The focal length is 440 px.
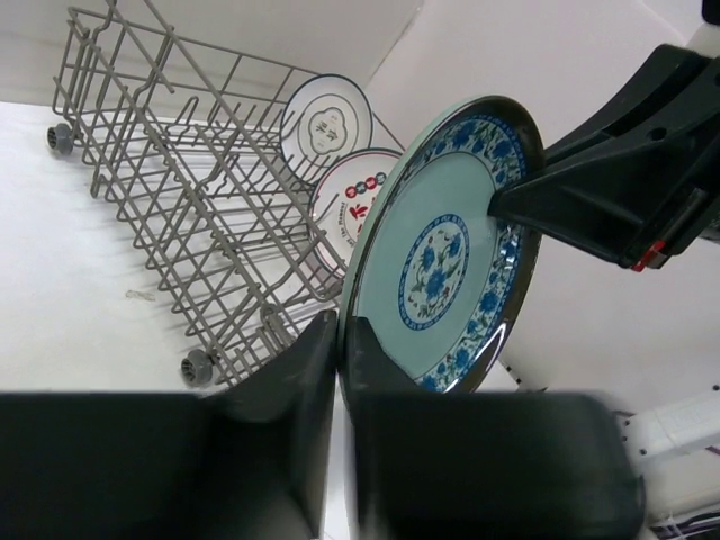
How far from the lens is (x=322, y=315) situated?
141 mm

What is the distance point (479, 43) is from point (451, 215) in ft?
2.564

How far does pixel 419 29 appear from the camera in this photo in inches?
35.01

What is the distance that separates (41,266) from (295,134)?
440mm

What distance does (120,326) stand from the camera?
1.454 ft

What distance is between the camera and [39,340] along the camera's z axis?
390mm

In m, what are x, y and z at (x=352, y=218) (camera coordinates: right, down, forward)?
(-0.011, -0.081, 0.654)

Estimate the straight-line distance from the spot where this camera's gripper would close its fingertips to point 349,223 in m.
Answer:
0.514

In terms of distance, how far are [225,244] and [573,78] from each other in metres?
0.686

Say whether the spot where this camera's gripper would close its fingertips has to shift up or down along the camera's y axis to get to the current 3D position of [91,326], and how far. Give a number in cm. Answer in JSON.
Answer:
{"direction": "down", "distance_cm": 3.5}

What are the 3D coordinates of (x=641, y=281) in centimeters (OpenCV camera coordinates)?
(48.2, 1.3, 74.8)

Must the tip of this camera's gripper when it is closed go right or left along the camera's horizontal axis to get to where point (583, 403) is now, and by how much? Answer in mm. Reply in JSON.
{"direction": "right", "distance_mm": 23}

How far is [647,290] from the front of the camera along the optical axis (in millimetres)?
747

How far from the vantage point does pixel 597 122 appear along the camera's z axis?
0.226 m

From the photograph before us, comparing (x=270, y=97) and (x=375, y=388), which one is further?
(x=270, y=97)

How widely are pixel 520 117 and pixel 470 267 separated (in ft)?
0.235

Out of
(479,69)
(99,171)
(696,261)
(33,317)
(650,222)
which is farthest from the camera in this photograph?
(479,69)

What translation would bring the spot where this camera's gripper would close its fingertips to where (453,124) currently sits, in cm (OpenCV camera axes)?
(3.9, -7.0, 0.7)

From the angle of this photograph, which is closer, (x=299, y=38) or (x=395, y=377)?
(x=395, y=377)

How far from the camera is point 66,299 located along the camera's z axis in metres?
0.426

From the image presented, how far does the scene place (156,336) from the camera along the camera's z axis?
0.459 meters

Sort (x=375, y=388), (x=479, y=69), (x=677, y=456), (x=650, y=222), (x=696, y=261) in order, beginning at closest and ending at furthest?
(x=375, y=388) < (x=650, y=222) < (x=677, y=456) < (x=696, y=261) < (x=479, y=69)

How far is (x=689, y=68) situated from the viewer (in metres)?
0.212

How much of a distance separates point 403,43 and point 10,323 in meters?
0.844

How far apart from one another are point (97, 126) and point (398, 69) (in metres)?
0.618

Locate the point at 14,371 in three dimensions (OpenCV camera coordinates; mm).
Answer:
(-287, 81, 363)
